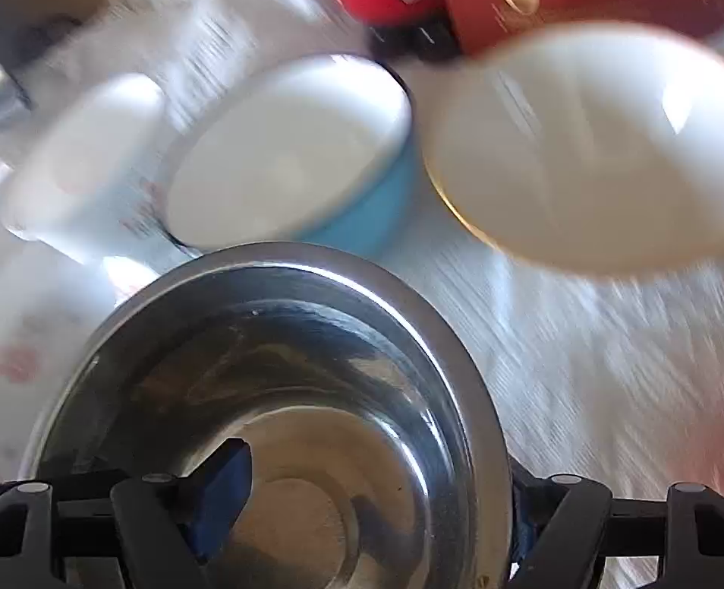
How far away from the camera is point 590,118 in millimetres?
255

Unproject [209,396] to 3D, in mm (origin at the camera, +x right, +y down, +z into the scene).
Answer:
(-47, 31, 169)

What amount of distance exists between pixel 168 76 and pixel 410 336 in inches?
16.48

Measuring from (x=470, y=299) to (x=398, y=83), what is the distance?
0.109 metres

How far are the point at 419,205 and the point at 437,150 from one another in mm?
74

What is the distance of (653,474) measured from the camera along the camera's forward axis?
18.9cm

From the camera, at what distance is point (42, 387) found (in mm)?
330

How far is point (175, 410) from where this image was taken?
0.562ft

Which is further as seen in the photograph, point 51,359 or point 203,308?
point 51,359

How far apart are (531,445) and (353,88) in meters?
0.202

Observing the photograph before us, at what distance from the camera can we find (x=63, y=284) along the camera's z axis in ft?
1.120

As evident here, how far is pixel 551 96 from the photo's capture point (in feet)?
0.837

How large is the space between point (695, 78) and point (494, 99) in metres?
0.098

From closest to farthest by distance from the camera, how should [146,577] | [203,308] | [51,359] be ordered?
[146,577] < [203,308] < [51,359]

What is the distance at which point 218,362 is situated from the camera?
0.168 m

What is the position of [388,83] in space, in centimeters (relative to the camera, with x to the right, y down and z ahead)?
(1.3, -10.4, 26.8)

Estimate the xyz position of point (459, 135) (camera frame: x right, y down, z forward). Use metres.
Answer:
(0.043, -0.070, 0.242)

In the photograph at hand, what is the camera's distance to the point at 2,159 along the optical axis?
461mm

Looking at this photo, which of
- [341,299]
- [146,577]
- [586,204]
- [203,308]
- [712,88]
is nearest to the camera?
[146,577]

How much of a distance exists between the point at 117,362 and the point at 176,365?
0.063 ft

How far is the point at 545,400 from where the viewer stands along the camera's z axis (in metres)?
0.222

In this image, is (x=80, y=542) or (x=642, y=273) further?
(x=642, y=273)

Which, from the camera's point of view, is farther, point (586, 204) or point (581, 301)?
point (586, 204)
